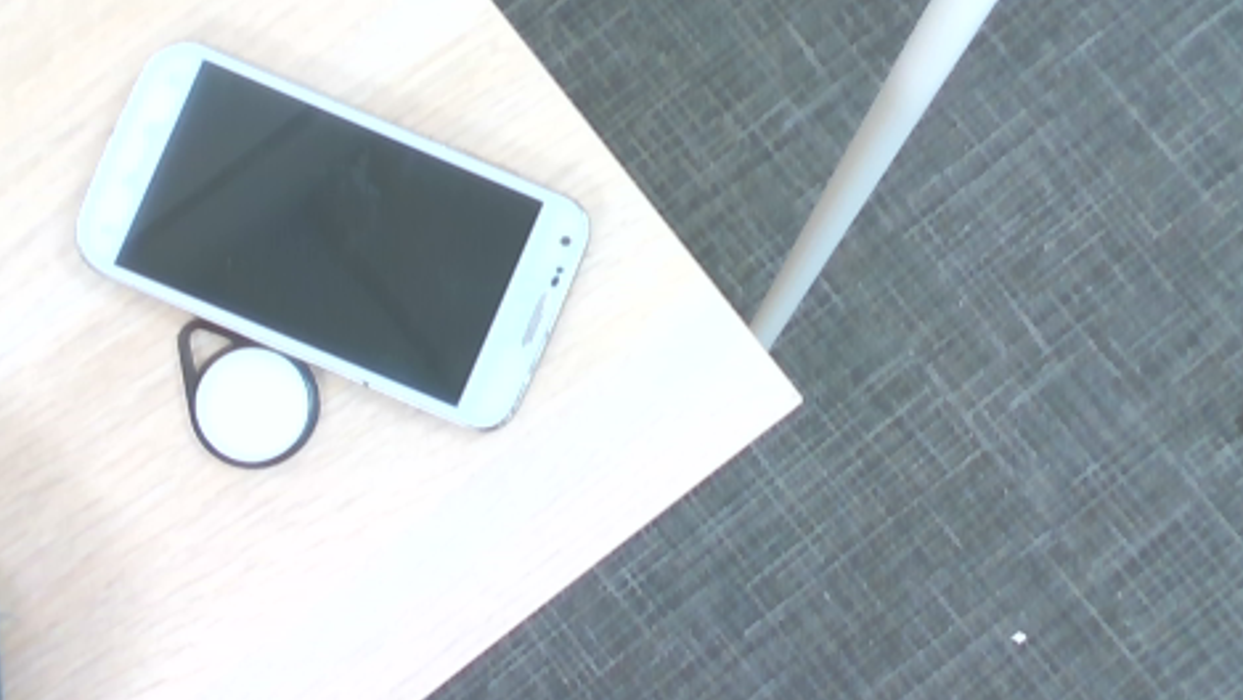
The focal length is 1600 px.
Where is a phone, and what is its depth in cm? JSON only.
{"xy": [337, 234], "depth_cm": 43.9}
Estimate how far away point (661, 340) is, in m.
0.441
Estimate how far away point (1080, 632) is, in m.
1.112
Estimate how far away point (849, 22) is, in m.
1.151
